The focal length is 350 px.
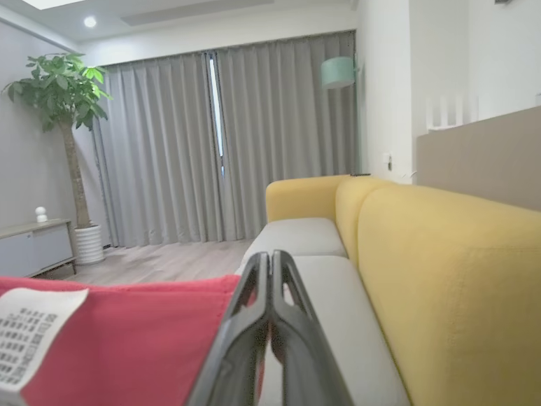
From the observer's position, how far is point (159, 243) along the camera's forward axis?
3992 millimetres

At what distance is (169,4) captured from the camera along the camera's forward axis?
3309 mm

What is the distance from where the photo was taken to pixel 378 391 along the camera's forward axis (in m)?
0.659

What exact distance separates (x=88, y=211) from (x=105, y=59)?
1.662 meters

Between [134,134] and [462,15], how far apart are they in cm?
329.9

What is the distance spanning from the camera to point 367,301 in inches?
44.87

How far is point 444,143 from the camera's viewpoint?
4.482 ft

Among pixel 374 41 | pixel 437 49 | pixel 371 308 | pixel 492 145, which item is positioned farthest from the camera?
pixel 374 41

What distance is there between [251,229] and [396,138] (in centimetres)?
211.8

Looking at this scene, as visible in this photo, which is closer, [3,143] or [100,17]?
[3,143]

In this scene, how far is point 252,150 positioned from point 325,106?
2.878ft

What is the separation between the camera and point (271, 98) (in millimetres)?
3680

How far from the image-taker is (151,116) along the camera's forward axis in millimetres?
3867

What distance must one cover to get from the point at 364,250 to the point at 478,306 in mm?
876

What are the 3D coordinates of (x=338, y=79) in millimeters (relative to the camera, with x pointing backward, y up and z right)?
(-3071, 1056, 582)

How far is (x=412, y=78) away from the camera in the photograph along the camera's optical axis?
1.700 m

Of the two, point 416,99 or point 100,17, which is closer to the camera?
point 416,99

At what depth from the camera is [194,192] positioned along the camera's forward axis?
3889 mm

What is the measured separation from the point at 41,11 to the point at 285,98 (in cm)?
236.6

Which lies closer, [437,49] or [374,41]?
[437,49]

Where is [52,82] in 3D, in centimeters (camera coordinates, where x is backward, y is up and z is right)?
(-297.7, 102.8, -186.2)

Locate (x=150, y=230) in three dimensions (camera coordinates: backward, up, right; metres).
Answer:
(-3.991, -0.324, -1.405)

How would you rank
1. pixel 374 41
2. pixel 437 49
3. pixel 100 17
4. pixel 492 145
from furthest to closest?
pixel 100 17, pixel 374 41, pixel 437 49, pixel 492 145
